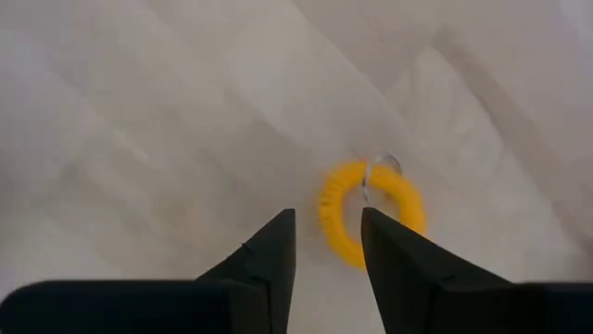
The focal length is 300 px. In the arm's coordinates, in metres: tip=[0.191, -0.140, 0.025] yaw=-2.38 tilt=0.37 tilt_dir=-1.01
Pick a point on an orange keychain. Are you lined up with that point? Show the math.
Orange keychain: pixel (410, 208)
Going straight down, the gripper lands at: (315, 206)
Error right in the picture: about 0.044 m
Error up in the picture: about 0.000 m
Picture right, in the arm's axes = (cos(yaw), sin(yaw)) = (cos(-2.38), sin(-2.38)) = (-0.724, -0.690)
Picture up, in the arm's axes = (-sin(yaw), cos(yaw)) = (0.690, -0.724)
Move = error right * picture right + error up * picture up = 0.044 * (-0.724, -0.690) + 0.000 * (0.690, -0.724) = (-0.032, -0.030) m
Goal = tip + move = (0.191, -0.140) + (-0.032, -0.030) = (0.159, -0.170) m
Distance to move = sqrt((-0.032)^2 + (-0.030)^2) = 0.044 m
Lined up (within 0.02 m)? 0.044 >= 0.02, so no
